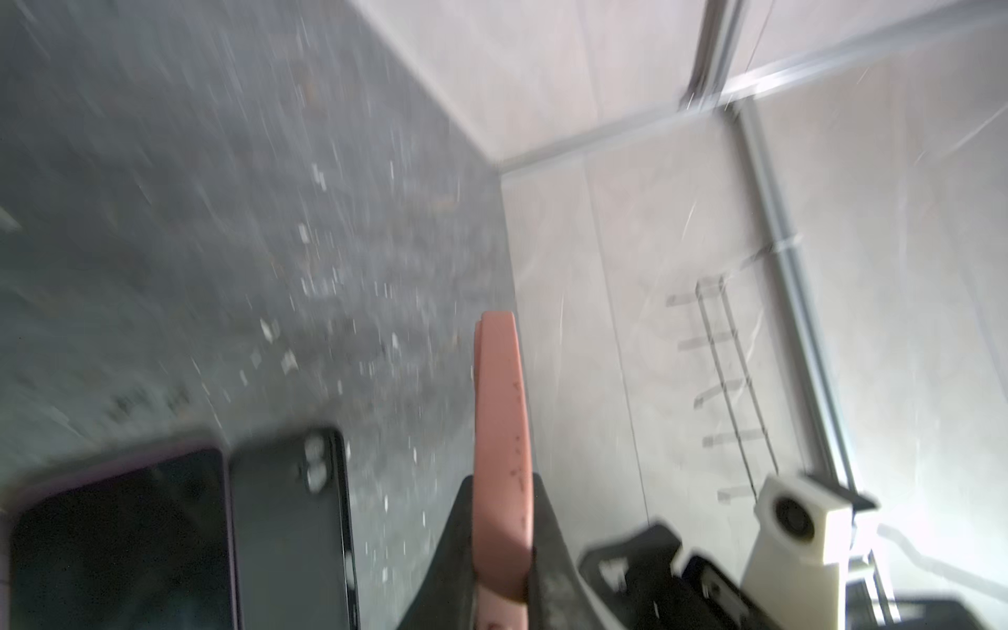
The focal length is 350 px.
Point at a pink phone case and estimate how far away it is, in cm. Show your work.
Position in the image: (501, 414)
Opposite edges: (474, 470), (531, 470)
Apparent size = 531 - 474 = 57 px
Actual size ≈ 1.2 cm
Depth = focal length · actual size / apparent size = 350 · 1.2 / 57 = 7.4 cm
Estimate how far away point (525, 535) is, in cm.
6.6
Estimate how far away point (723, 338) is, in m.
0.627
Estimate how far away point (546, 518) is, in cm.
7.6
